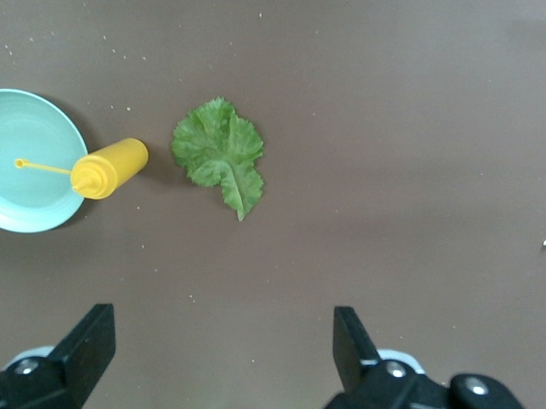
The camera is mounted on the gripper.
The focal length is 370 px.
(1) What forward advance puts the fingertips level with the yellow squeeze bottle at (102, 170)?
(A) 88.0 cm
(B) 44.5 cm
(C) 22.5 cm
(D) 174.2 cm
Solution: (C)
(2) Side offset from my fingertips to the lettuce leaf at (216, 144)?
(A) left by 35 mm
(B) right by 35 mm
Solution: (A)
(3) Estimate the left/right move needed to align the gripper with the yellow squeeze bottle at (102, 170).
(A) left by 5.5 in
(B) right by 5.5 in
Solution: (A)
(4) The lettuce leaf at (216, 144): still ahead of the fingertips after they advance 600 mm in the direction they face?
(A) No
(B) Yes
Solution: (A)
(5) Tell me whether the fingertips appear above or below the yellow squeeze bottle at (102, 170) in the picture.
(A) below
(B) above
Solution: (A)
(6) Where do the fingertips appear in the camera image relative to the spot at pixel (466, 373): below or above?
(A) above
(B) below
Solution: (A)
